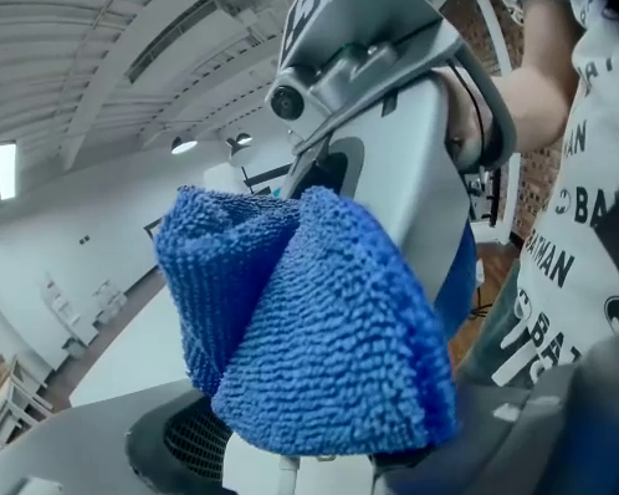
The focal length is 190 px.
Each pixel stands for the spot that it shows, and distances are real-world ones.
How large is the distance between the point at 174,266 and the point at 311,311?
0.039 m

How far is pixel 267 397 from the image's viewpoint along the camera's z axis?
1.54 inches

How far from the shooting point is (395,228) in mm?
53

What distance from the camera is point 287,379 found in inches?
1.58

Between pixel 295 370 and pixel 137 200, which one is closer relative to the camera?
pixel 295 370

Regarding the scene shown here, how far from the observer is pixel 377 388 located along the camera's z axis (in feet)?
0.114

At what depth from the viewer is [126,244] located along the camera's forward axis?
7.978ft

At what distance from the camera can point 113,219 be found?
220.4 centimetres

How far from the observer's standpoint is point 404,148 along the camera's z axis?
55 millimetres

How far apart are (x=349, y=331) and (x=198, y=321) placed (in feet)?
0.137

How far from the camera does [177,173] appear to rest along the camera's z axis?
3.586m

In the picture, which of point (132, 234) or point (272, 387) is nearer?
point (272, 387)

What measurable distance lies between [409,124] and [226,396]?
105 mm

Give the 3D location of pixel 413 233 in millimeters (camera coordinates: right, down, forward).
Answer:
(31, -5, 54)

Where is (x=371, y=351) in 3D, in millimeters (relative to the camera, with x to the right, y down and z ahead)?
(15, 23, 39)

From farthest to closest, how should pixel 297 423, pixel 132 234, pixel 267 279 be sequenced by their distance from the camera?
pixel 132 234
pixel 267 279
pixel 297 423
